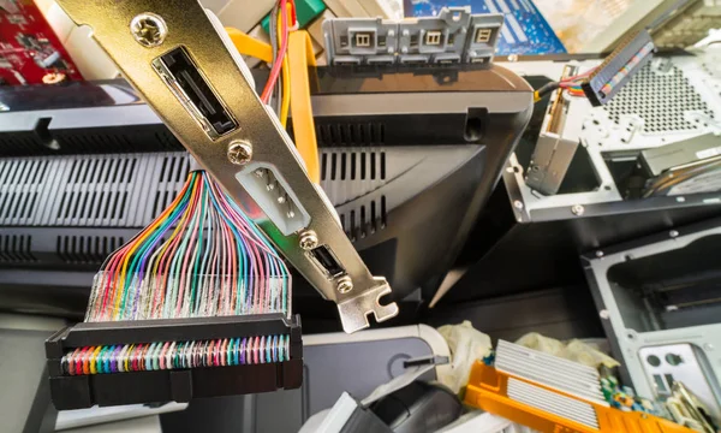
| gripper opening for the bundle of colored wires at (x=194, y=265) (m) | 0.045 |
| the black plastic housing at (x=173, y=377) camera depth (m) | 0.120 |
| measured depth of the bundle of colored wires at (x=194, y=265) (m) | 0.134 |
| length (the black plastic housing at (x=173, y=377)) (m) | 0.056 |
